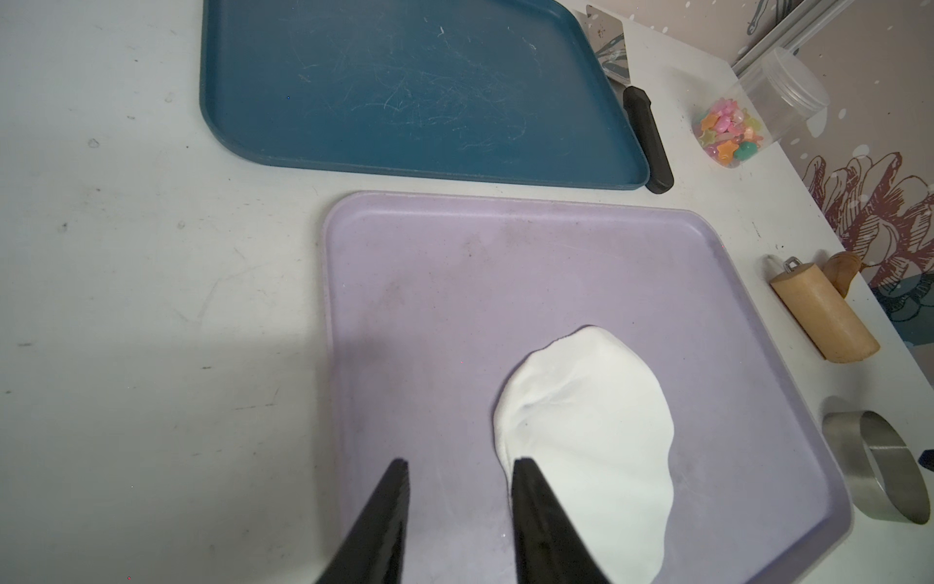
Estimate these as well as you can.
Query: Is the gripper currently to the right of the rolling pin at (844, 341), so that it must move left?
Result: No
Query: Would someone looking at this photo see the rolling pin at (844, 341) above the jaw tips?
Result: Yes.
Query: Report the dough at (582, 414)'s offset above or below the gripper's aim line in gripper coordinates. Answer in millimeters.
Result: Shift 73mm down.
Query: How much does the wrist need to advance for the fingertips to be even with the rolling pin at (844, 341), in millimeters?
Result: Around 195mm to go.
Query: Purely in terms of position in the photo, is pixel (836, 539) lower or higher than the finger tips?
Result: Pixel (836, 539) is lower in the photo.
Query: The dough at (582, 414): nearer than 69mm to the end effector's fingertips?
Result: No
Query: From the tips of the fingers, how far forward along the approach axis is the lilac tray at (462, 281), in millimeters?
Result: Around 130mm forward.
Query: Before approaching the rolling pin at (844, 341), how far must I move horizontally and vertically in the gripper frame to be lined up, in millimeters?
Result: The gripper should go 370mm right and 100mm down.
